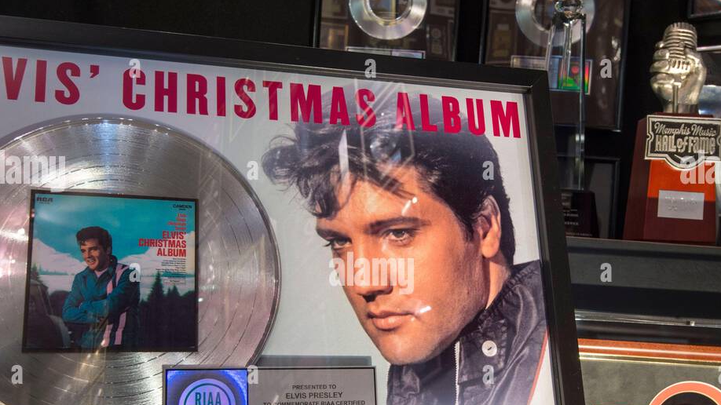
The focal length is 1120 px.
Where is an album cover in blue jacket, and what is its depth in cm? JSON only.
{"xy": [111, 272], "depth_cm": 103.5}
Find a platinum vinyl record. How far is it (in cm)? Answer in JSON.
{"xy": [1, 276], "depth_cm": 101.3}
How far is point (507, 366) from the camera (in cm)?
113.0
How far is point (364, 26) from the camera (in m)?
1.65
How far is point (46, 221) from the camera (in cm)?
102.9
